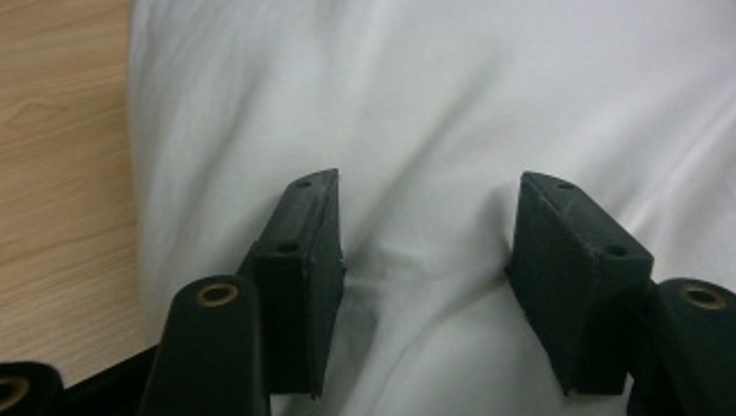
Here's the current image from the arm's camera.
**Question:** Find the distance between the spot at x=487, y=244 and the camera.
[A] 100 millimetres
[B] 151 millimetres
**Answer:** [A]

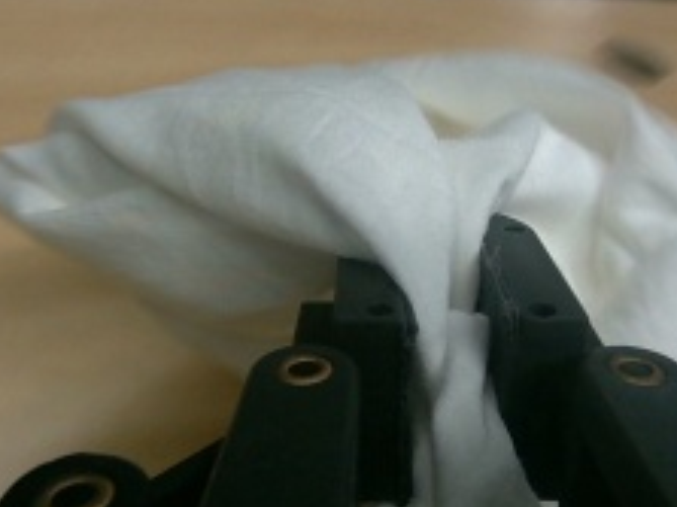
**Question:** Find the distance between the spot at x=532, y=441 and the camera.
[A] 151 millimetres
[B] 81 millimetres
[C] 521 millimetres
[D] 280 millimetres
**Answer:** [B]

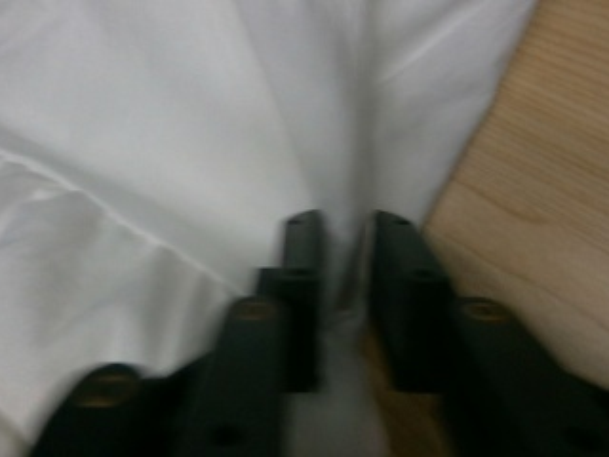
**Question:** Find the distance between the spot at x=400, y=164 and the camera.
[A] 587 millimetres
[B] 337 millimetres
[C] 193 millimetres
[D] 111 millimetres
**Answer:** [D]

